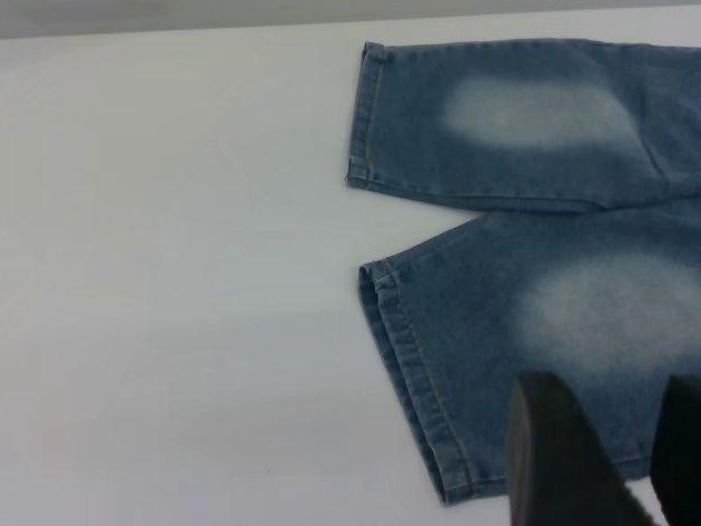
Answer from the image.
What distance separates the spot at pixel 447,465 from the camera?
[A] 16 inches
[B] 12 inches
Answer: A
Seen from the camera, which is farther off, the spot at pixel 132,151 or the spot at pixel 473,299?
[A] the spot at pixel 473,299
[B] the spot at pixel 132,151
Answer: B
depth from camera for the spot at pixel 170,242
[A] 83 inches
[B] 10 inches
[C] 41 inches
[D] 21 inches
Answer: D
